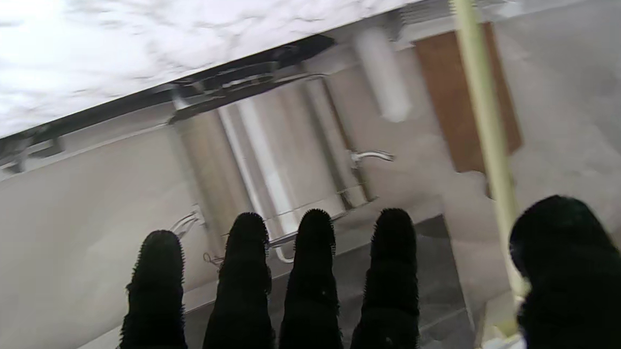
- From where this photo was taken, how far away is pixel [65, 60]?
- ~26.6 centimeters
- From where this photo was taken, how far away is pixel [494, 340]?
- ~50.8 centimeters
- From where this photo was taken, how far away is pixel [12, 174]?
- ~37.7 centimeters
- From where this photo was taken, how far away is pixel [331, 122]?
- ~48.4 centimeters
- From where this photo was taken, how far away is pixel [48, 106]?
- ~34.0 centimeters
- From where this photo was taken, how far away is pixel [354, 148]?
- ~48.6 centimeters
